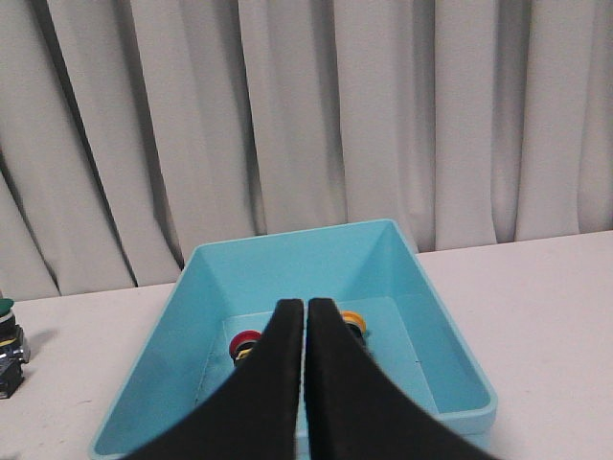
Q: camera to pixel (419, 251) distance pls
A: 69.3 cm.
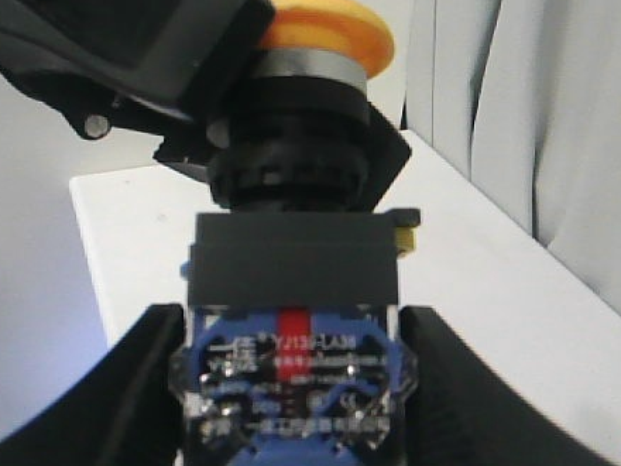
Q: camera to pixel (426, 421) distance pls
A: 9.5 cm.
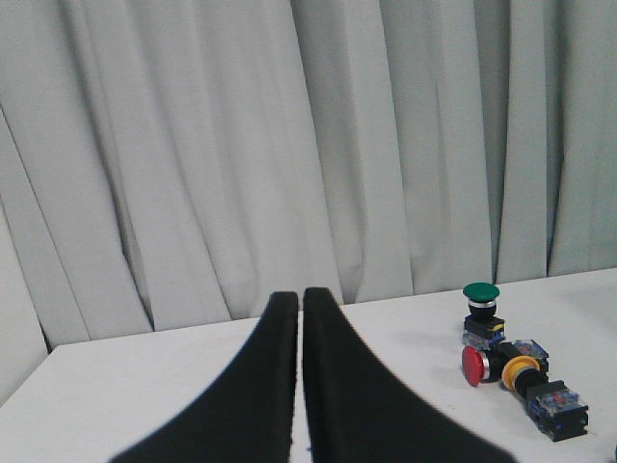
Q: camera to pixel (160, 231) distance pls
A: 65.1 cm.
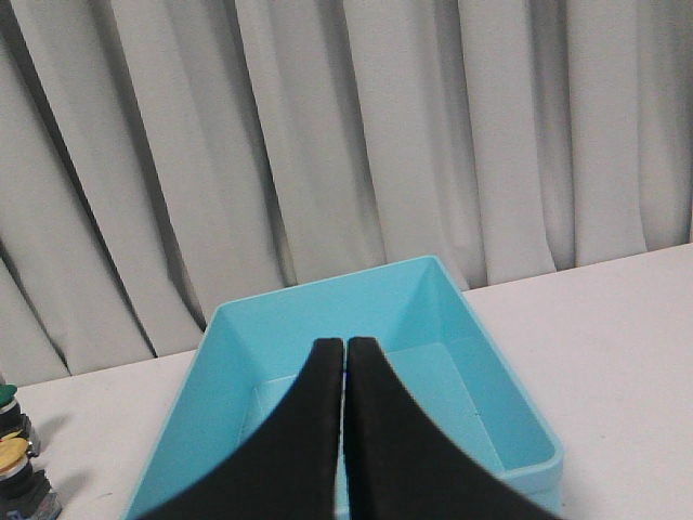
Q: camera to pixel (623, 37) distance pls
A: 55.9 cm.
